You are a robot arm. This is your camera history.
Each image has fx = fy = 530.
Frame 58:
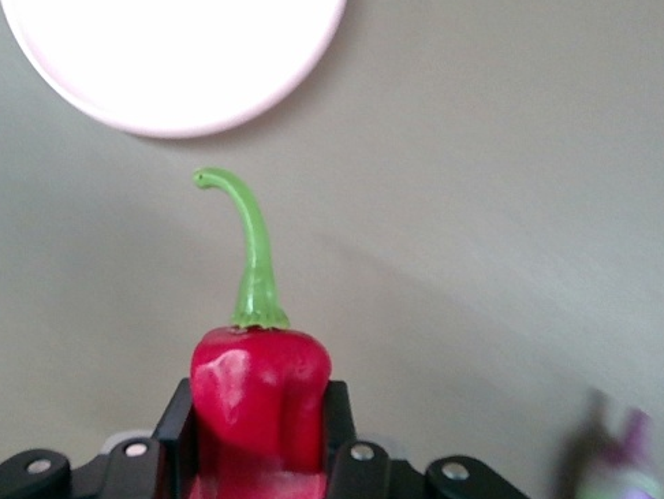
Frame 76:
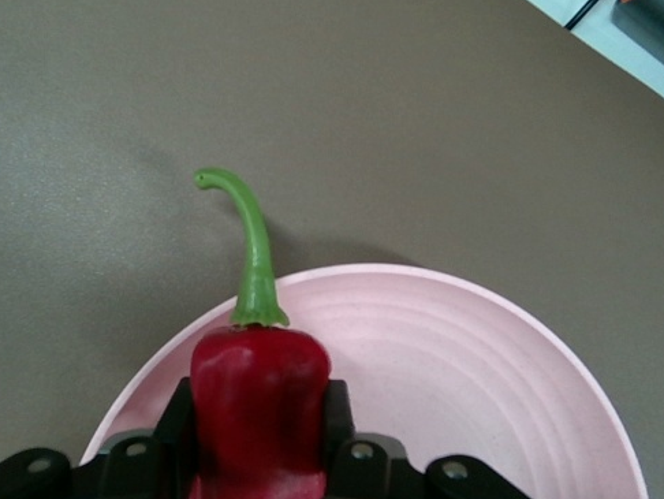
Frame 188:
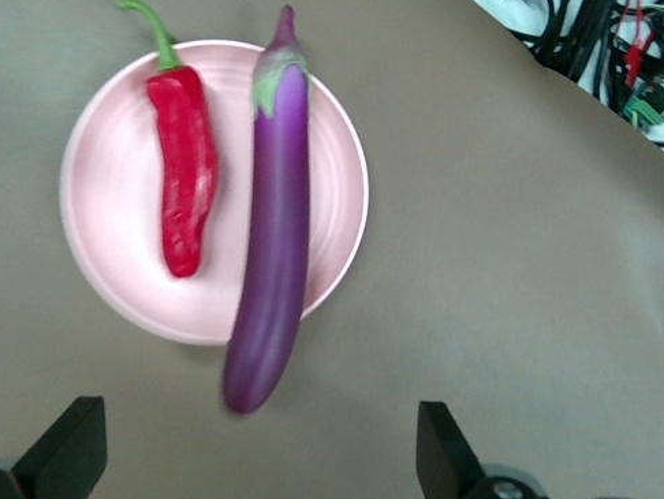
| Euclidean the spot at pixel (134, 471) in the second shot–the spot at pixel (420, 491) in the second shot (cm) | 6.0 |
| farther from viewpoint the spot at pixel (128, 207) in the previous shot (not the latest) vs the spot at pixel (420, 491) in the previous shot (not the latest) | spot at pixel (128, 207) in the previous shot (not the latest) |
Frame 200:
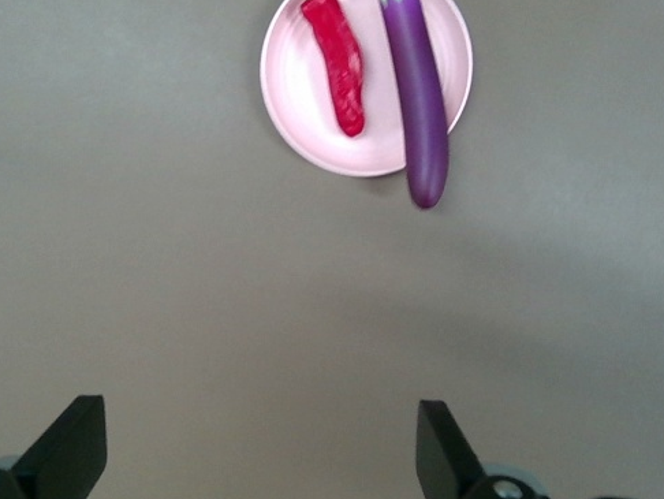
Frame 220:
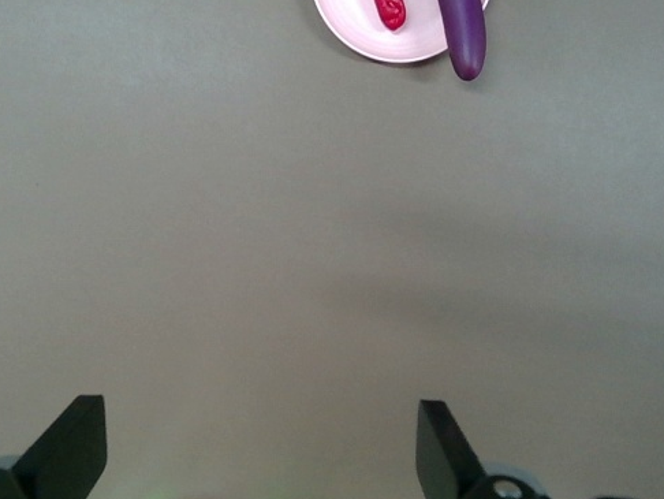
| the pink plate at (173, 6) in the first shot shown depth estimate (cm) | 30.0 |
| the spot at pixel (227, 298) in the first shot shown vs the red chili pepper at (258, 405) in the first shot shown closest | red chili pepper at (258, 405) in the first shot shown |
